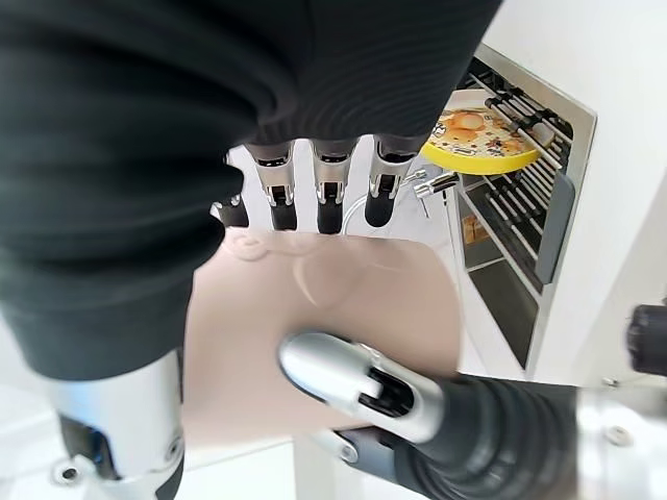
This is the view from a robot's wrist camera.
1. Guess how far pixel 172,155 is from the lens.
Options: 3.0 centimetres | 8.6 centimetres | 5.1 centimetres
5.1 centimetres
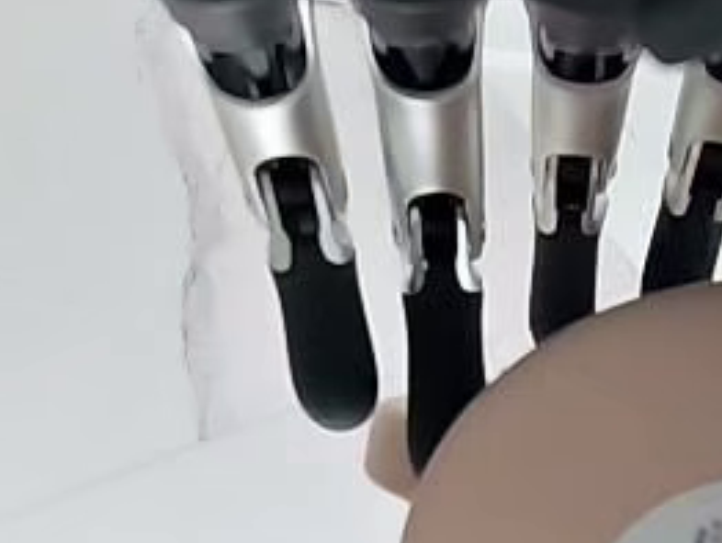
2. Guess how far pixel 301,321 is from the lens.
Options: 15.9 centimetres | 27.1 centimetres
15.9 centimetres
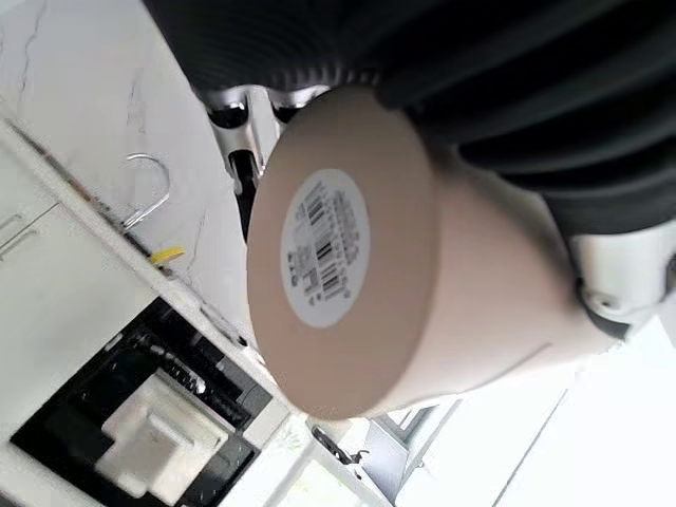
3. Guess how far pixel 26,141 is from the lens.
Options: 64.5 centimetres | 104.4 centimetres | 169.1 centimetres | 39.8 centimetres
104.4 centimetres
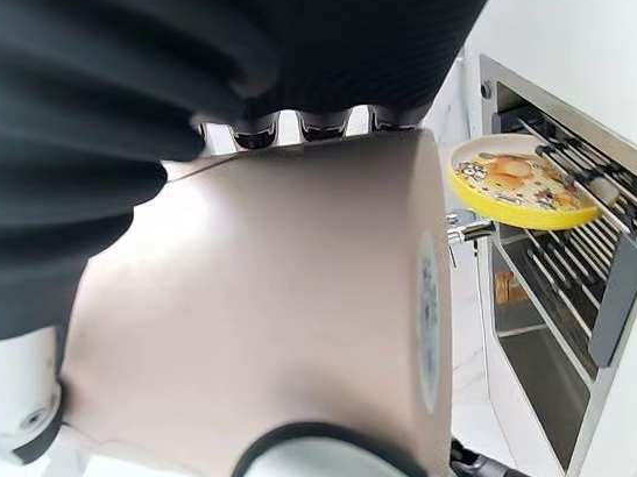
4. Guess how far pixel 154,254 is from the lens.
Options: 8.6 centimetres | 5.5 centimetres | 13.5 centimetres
8.6 centimetres
